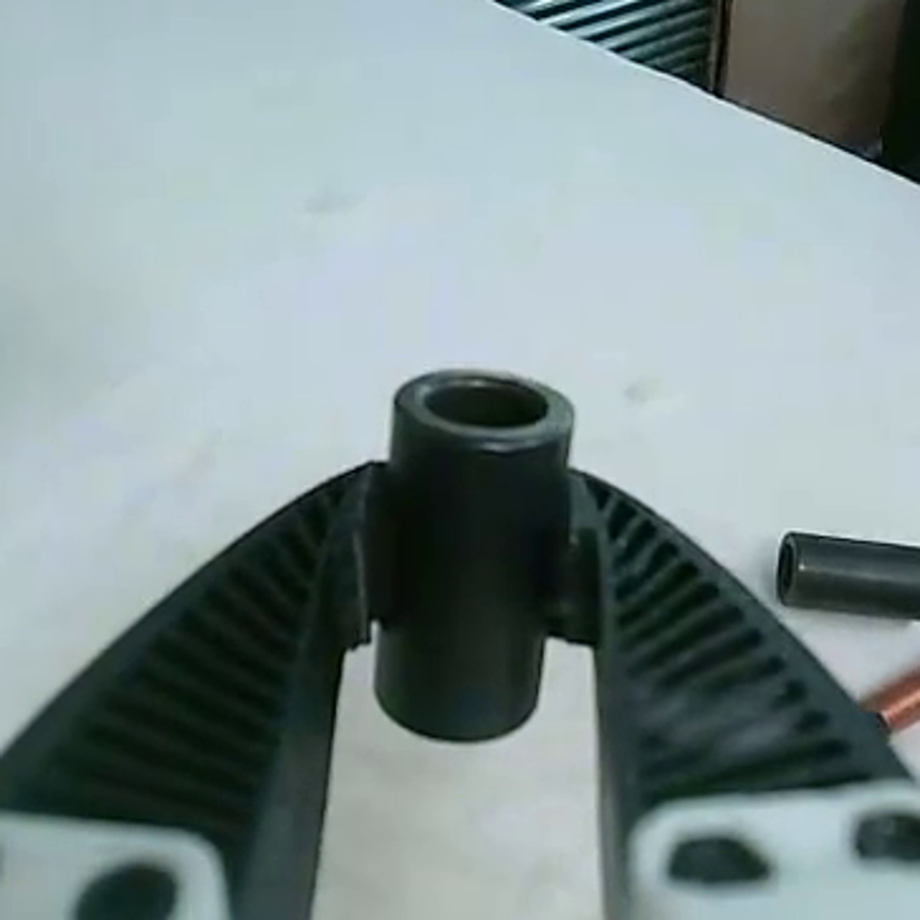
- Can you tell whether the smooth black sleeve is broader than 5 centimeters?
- Nope
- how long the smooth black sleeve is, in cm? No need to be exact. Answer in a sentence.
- That's around 4 centimeters.
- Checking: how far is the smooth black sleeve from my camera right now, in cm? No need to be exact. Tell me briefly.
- Roughly 11 centimeters from the viewpoint.
